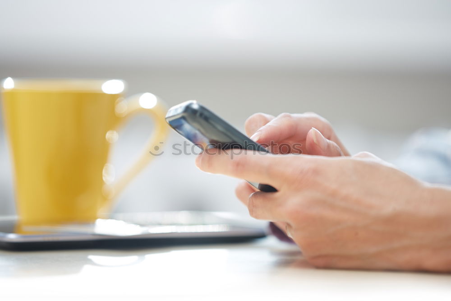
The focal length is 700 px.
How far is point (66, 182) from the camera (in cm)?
73.9
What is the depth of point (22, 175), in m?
0.730
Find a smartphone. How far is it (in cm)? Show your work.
Position in the image: (210, 131)
Endpoints: (171, 107), (276, 189)
Size in the image = √((276 - 171)² + (189 - 107)²) = 133 px
True size ≈ 9.6 cm
Depth = focal length · true size / size in the image = 700 · 9.6 / 133 = 50.5 cm
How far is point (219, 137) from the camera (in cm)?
50.9
